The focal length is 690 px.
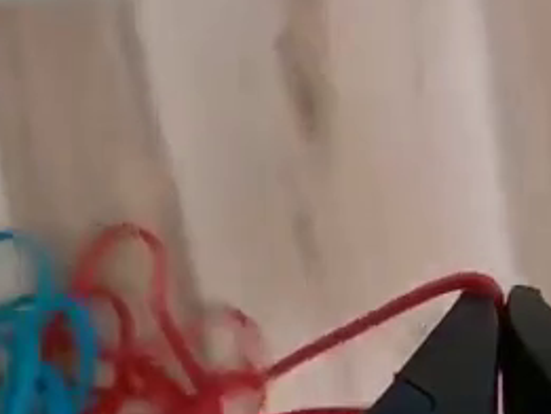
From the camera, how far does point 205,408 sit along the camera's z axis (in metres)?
0.195

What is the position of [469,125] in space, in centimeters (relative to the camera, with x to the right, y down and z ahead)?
(5.5, -2.3, 18.7)

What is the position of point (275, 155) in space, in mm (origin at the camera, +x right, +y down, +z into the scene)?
(1, -14, 191)

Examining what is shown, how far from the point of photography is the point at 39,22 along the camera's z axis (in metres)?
0.193

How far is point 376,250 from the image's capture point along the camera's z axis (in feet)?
0.626

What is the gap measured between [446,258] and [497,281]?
0.65 inches

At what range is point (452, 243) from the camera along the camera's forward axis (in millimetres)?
189

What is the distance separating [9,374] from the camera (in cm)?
19.5

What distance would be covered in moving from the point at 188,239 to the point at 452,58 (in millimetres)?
87

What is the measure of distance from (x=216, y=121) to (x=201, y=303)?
0.049 m

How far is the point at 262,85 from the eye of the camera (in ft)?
0.624

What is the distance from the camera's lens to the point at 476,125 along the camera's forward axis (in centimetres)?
18.7

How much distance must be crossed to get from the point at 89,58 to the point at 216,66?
32mm

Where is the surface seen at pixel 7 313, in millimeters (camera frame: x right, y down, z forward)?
(-67, 27, 197)

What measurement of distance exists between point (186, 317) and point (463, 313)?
0.386 ft

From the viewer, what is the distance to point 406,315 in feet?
0.627

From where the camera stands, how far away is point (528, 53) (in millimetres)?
185

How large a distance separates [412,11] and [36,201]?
0.364 ft
